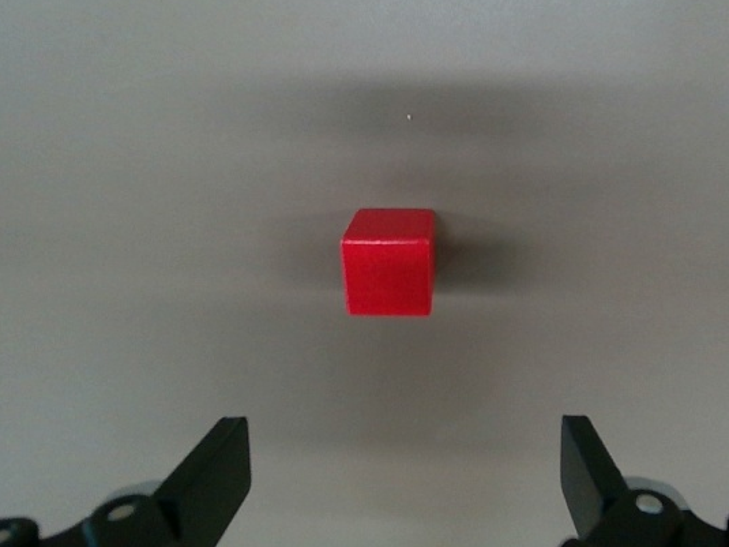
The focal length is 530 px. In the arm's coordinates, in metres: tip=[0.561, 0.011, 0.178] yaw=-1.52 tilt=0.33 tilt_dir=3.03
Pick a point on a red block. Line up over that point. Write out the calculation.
Red block: at (387, 243)
Spot straight below the gripper: (433, 235)
Error right in the picture ≈ -0.024 m
Error up in the picture ≈ 0.000 m
Picture right, in the arm's axes = (cos(yaw), sin(yaw)) = (cos(-1.52), sin(-1.52)) = (0.051, -0.999)
Picture up, in the arm's axes = (-sin(yaw), cos(yaw)) = (0.999, 0.051)
Move = error right × picture right + error up × picture up = -0.024 × (0.051, -0.999) + 0.000 × (0.999, 0.051) = (-0.001, 0.024) m
Goal = tip + move = (0.561, 0.011) + (-0.001, 0.024) = (0.560, 0.035) m
Length of the move = √((-0.001)² + 0.024²) = 0.024 m
Lined up before the move (within 0.02 m)? 0.024 ≥ 0.02, so no
